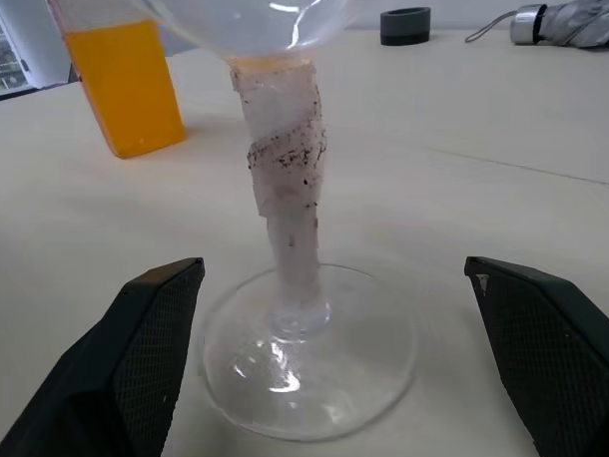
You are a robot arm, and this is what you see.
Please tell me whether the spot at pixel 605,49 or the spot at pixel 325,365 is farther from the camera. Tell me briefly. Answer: The spot at pixel 605,49, by depth.
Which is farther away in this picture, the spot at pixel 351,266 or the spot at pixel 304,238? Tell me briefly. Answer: Farther: the spot at pixel 351,266
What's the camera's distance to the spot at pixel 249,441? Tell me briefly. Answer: Maybe 0.096 m.
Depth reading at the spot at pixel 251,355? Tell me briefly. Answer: It's roughly 0.117 m from the lens.
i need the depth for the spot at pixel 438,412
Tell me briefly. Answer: It's about 0.095 m away.
